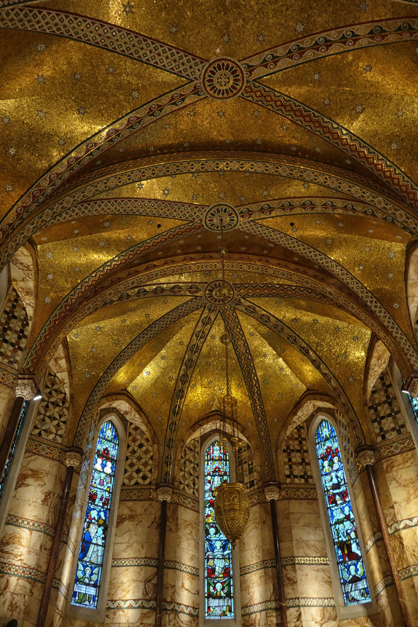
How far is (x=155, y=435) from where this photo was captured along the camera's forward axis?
561 inches

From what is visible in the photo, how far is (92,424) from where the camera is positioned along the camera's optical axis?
1356cm

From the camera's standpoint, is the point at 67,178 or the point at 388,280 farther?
the point at 388,280

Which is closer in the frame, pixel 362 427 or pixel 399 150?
pixel 399 150

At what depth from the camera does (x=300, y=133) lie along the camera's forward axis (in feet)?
31.6

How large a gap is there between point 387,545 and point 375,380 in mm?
3506

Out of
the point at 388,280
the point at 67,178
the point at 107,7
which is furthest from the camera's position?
the point at 388,280

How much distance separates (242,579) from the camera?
41.5ft

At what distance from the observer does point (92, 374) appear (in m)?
13.4

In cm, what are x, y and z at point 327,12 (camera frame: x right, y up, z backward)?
(160, 405, -809)

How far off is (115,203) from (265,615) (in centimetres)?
844

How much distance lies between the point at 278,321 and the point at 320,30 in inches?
270

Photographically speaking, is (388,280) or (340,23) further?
(388,280)

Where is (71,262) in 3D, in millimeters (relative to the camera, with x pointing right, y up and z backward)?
(-2616, 971, -11414)

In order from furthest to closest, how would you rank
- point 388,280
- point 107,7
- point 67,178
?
point 388,280 → point 67,178 → point 107,7

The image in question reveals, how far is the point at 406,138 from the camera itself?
30.1 ft

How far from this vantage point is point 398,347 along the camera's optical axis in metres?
11.1

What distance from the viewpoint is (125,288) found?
1202cm

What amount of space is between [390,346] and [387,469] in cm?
252

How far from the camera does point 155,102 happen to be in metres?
9.11

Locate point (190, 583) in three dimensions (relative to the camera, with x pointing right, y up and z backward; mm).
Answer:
(-380, -5580, -12438)

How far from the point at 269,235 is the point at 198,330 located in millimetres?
3718

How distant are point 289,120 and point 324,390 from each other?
7.05 m
